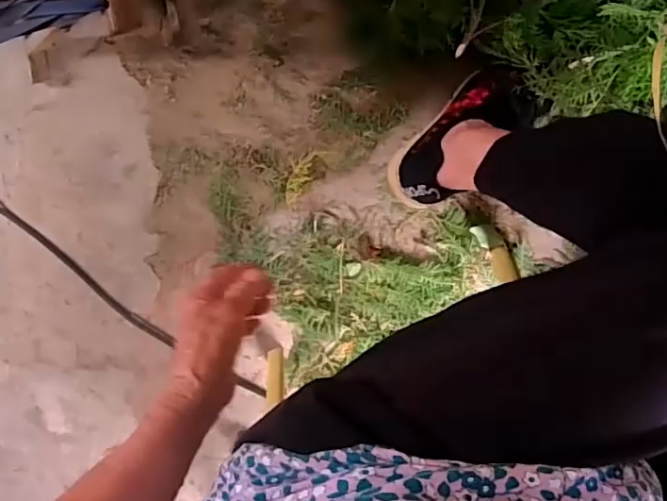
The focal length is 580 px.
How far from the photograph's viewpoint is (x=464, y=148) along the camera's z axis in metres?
0.529

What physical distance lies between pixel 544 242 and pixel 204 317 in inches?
17.84

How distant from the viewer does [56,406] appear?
808 mm

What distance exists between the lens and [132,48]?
0.679 meters

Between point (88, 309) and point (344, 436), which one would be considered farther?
point (88, 309)

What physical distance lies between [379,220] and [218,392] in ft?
1.141

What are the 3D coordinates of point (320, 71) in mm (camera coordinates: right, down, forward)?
(-14, -214, 674)

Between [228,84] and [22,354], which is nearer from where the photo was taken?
[228,84]

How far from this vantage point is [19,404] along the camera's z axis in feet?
2.657

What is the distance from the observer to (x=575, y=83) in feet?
1.848

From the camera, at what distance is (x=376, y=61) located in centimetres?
65.6

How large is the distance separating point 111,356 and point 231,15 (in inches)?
19.47

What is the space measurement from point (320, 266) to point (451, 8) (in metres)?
0.347

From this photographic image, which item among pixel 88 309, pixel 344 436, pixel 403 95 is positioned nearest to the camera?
pixel 344 436

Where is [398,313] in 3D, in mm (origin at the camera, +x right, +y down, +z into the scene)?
(81, 78, 720)

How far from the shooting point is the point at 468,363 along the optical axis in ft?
1.039

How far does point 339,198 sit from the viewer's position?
2.286 ft

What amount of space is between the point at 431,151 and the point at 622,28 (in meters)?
0.254

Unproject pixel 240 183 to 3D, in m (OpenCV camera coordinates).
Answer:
(-0.115, -0.084, 0.715)

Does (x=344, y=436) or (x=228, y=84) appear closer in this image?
(x=344, y=436)

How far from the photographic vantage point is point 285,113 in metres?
0.695

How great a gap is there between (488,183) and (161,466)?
353 millimetres

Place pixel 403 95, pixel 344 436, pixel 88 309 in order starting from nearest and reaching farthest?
1. pixel 344 436
2. pixel 403 95
3. pixel 88 309
